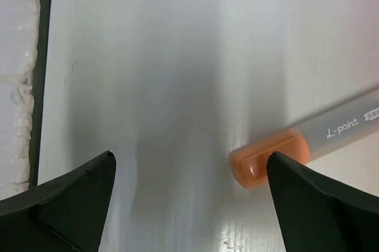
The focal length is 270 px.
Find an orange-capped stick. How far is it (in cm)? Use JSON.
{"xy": [300, 148], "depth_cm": 15.9}
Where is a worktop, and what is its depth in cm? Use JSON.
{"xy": [143, 56], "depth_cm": 17.8}
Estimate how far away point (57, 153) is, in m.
0.17
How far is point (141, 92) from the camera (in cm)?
17.6
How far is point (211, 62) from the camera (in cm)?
17.6
